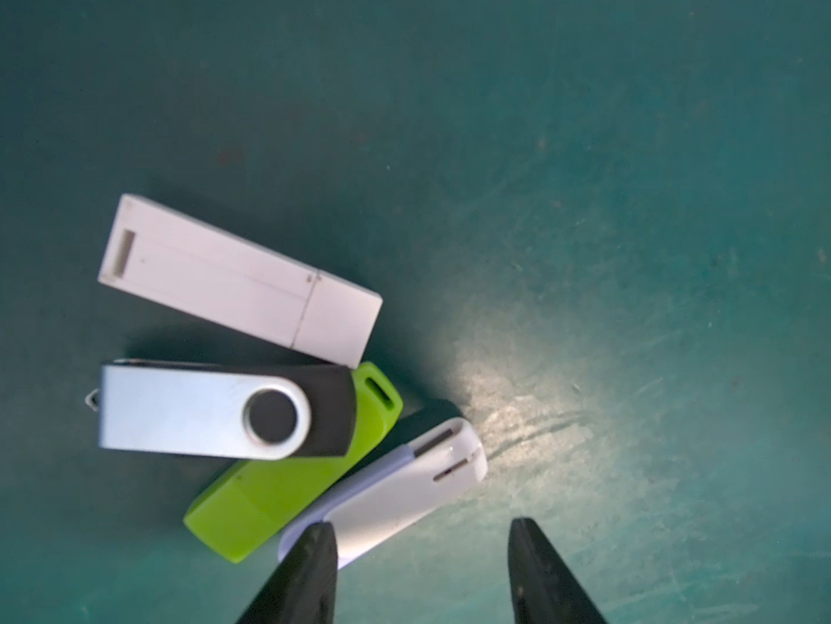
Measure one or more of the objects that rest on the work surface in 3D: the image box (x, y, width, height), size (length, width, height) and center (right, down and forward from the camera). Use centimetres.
- white plastic object: [98, 359, 214, 101], [4.2, 1.7, 1.6], [-4.5, 1.7, 8.9] cm

